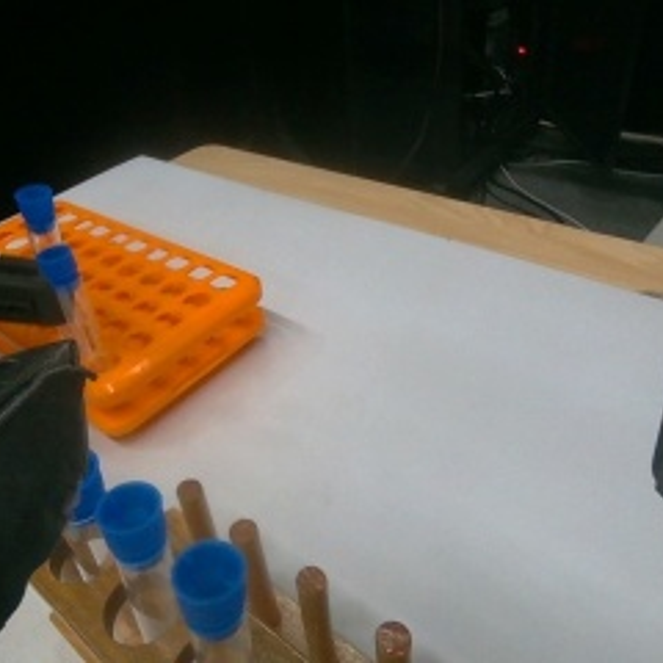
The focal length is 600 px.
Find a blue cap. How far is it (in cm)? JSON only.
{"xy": [208, 573], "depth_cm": 13.5}
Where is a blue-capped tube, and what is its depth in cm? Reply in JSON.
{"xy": [131, 517], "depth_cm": 14.7}
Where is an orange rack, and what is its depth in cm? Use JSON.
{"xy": [172, 296], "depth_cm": 36.3}
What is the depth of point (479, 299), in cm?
40.4
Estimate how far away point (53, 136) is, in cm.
125.0
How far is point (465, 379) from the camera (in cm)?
34.7
